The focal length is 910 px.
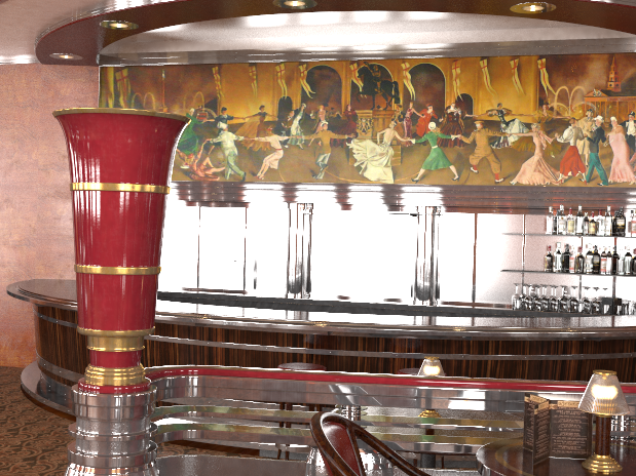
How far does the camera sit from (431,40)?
31.1ft

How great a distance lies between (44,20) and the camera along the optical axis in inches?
333

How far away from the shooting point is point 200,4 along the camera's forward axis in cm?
746

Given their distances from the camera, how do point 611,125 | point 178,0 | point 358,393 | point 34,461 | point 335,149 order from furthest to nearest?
1. point 335,149
2. point 611,125
3. point 178,0
4. point 34,461
5. point 358,393

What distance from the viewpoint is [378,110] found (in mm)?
9704

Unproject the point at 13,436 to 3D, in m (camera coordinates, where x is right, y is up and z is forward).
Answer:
(-2.42, -1.58, 7.18)

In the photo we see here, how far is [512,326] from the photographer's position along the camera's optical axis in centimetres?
674

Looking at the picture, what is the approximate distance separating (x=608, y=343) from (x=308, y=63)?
14.9 feet

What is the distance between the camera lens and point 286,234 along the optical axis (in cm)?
1020

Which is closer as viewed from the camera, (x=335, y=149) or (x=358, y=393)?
(x=358, y=393)

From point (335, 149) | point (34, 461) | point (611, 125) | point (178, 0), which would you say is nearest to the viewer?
point (34, 461)

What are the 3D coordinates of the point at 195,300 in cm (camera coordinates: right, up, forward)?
(-135, -69, 1001)

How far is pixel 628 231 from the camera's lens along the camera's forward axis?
9.23m

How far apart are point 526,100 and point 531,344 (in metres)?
3.28

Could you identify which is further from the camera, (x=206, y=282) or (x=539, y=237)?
(x=206, y=282)

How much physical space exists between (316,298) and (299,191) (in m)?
1.17

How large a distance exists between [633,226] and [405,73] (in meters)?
2.77

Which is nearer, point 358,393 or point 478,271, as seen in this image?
point 358,393

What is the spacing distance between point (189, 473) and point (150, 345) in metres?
4.59

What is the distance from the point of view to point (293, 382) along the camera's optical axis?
2808 mm

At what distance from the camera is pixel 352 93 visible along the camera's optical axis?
32.1 ft

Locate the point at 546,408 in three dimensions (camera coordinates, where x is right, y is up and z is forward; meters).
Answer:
(0.61, -0.46, 2.46)

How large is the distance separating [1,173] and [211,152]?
256 cm
